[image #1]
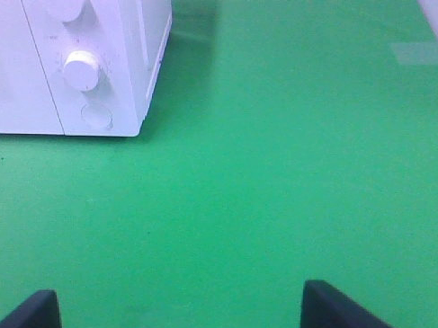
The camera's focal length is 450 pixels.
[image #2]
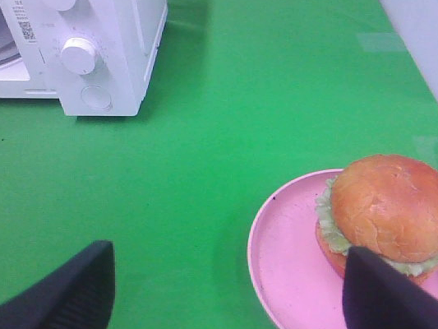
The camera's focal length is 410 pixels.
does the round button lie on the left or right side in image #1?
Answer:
Left.
